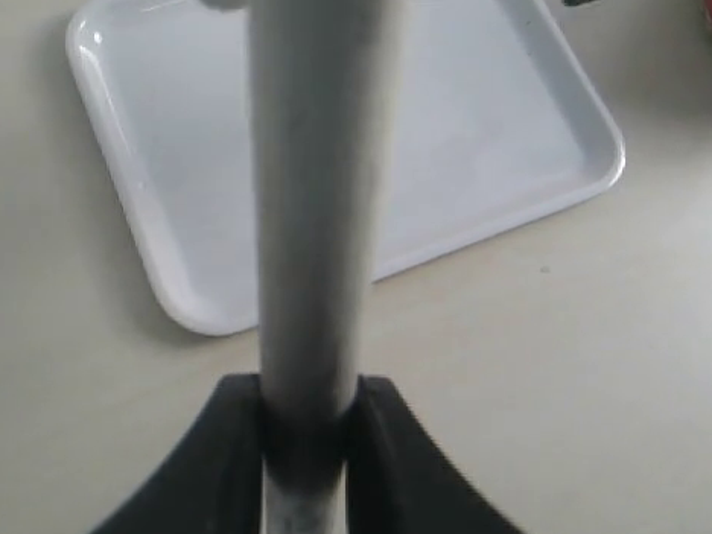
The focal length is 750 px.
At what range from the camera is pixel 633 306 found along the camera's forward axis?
15.41 inches

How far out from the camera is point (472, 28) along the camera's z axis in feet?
1.407

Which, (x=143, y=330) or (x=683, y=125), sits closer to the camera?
(x=143, y=330)

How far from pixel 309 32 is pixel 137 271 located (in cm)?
30.9

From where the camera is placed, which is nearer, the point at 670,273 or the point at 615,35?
the point at 670,273

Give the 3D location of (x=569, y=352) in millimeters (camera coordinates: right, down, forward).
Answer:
(104, 41, 378)

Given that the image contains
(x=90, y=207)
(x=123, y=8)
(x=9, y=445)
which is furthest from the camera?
(x=123, y=8)

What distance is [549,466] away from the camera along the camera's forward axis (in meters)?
0.359

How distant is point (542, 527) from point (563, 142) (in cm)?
19.7

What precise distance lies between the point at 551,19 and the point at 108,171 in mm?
261

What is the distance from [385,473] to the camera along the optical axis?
8.8 centimetres

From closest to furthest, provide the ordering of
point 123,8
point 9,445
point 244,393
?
point 244,393 → point 9,445 → point 123,8

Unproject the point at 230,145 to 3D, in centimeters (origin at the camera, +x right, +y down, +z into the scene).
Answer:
(-6.5, -6.3, 38.0)

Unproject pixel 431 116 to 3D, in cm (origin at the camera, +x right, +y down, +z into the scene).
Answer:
(4.1, -8.2, 40.6)

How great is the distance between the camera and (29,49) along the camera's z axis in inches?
14.87

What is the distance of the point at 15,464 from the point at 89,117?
0.169 meters

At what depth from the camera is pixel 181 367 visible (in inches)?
13.46

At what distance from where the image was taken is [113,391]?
1.093ft

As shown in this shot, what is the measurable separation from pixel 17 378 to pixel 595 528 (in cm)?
26.7

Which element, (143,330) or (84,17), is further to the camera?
(84,17)

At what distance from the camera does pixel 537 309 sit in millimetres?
382

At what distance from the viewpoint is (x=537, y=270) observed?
38.9 centimetres

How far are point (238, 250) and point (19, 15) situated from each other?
17.4cm
